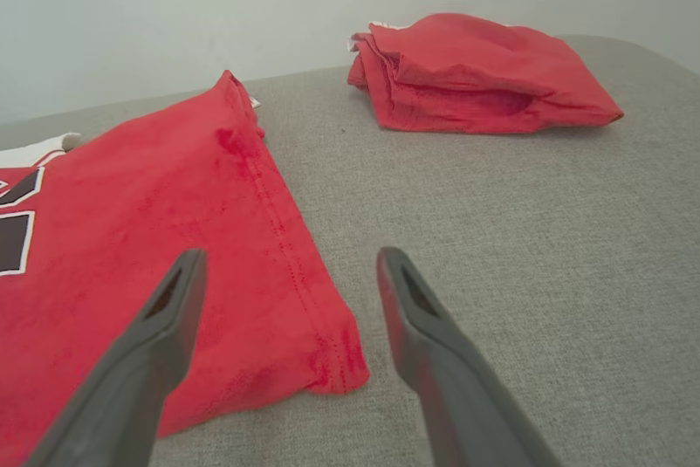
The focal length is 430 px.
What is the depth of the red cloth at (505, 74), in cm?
27.8
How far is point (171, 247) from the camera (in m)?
0.216
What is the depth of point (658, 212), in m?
0.209
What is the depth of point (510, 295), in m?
0.182
